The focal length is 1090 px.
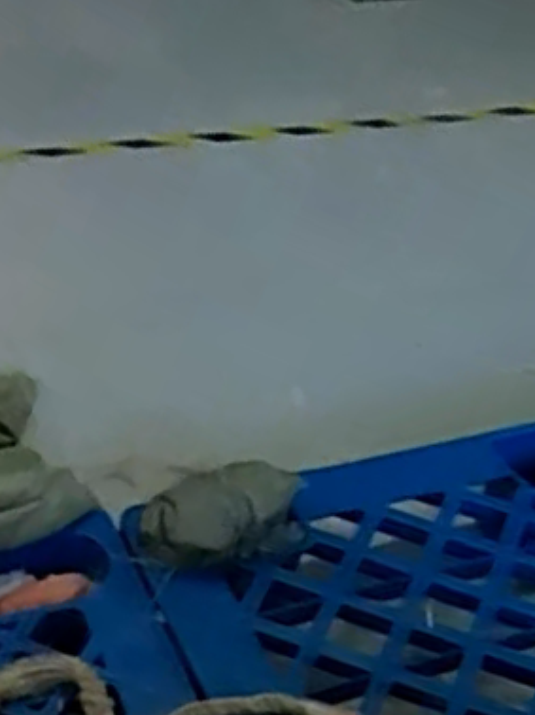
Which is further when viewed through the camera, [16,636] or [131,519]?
[131,519]

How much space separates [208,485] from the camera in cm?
121.8

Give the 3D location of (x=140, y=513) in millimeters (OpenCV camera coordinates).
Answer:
(-147, 183, 1253)

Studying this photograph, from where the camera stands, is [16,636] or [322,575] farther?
[322,575]

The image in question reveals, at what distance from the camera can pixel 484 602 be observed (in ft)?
4.069

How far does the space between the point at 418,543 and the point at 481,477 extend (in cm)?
13.8

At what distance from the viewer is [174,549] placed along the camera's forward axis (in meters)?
1.198

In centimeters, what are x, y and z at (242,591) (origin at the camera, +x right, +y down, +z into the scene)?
(-2.7, 26.0, 118.8)

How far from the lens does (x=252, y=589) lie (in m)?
1.188

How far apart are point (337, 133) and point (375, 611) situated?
1505mm

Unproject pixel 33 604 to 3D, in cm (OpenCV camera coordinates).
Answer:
(-25.9, 27.3, 117.1)

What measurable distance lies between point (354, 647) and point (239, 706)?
19.6 centimetres

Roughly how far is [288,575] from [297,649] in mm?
98

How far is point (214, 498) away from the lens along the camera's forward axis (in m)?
1.202

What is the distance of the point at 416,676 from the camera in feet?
3.708

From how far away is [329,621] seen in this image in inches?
46.72

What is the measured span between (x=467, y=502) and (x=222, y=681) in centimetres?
42.5

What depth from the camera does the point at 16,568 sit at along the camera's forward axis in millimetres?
1220

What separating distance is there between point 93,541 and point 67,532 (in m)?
0.038

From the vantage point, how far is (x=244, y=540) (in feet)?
3.901
